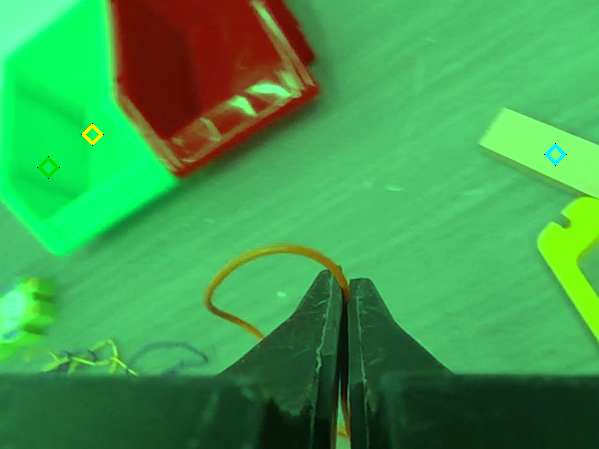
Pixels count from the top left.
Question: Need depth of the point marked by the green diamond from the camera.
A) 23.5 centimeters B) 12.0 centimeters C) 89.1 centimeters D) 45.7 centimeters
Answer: D

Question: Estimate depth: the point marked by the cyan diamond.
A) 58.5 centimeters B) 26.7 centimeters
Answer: B

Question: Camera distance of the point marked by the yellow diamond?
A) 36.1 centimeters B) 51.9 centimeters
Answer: B

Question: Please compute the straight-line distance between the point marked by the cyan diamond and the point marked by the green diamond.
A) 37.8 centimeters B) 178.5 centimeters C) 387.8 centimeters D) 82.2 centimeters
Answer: A

